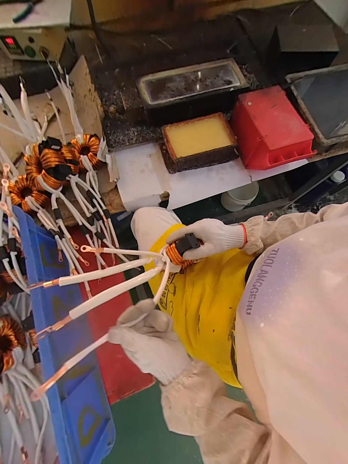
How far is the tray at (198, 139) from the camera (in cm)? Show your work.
Endpoints: (161, 152), (234, 135)
Physical size ≈ 23.6 cm
Apparent size = √((234 - 161)² + (152 - 135)²) = 75 px
Focal length ≈ 190 px
Distance = focal length · physical size / apparent size = 190 · 23.6 / 75 = 59.8 cm
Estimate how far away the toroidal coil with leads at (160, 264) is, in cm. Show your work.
Endpoints: (32, 399), (201, 241)
Physical size ≈ 41.8 cm
Apparent size = √((201 - 32)² + (399 - 241)²) = 231 px
Distance = focal length · physical size / apparent size = 190 · 41.8 / 231 = 34.4 cm
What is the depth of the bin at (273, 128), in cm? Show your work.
Endpoints: (260, 89), (281, 165)
Physical size ≈ 23.5 cm
Apparent size = √((281 - 260)² + (165 - 89)²) = 79 px
Distance = focal length · physical size / apparent size = 190 · 23.5 / 79 = 56.5 cm
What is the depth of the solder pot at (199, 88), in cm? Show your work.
Endpoints: (142, 104), (247, 82)
Physical size ≈ 36.3 cm
Apparent size = √((247 - 142)² + (104 - 82)²) = 107 px
Distance = focal length · physical size / apparent size = 190 · 36.3 / 107 = 64.5 cm
